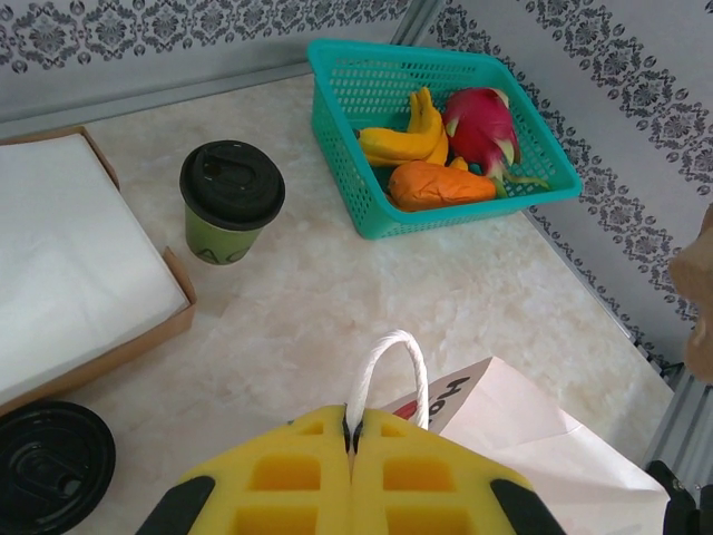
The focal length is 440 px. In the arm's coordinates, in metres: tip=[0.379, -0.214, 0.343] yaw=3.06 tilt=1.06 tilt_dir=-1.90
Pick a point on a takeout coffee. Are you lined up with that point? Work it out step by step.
Takeout coffee: pixel (231, 205)
Where the gripper would land if it went straight down: (187, 508)
Gap right in the image ~ -0.019 m (as if seen from straight overhead; perspective puts the point's pixel right of the landing spot)
Gap up in the image ~ 0.209 m
Image right, in the arm's axes = (cos(yaw), sin(yaw)) = (cos(3.06), sin(3.06)) = (-0.997, 0.082)
Image up, in the arm's axes = (-sin(yaw), cos(yaw)) = (-0.082, -0.997)
Move = gap right * image right + gap up * image up = -0.019 * (-0.997, 0.082) + 0.209 * (-0.082, -0.997) = (0.002, -0.210) m
New position = tip + move = (0.379, -0.214) + (0.002, -0.210) = (0.381, -0.424) m
Distance to move = sqrt(0.002**2 + (-0.210)**2) = 0.210 m
Lined up (within 0.02 m)? 0.210 >= 0.02, so no
